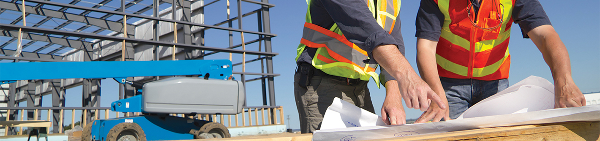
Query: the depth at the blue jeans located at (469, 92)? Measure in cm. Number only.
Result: 248.7
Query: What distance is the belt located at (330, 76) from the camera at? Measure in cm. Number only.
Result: 221.4
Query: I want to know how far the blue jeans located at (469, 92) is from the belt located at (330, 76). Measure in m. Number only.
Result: 0.887
